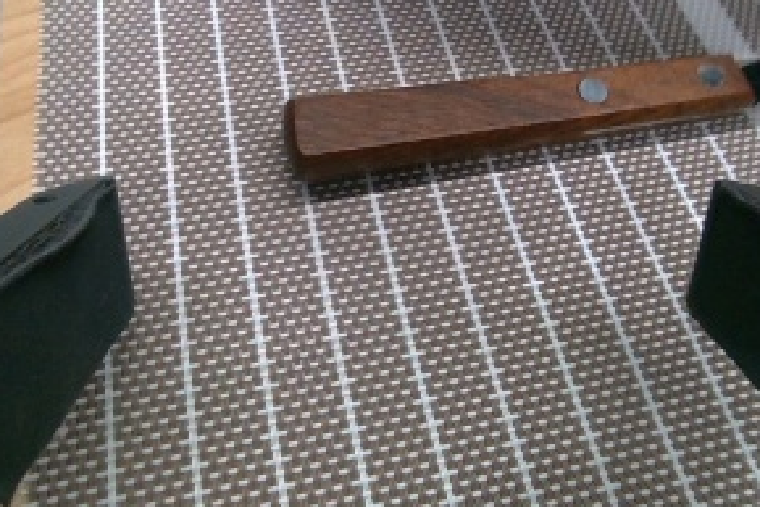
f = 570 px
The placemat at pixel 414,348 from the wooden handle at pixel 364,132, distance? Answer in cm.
4.1 centimetres
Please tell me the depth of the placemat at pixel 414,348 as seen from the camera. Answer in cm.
10.0 centimetres
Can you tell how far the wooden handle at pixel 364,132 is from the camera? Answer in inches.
4.3 inches
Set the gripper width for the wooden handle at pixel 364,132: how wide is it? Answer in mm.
15 millimetres
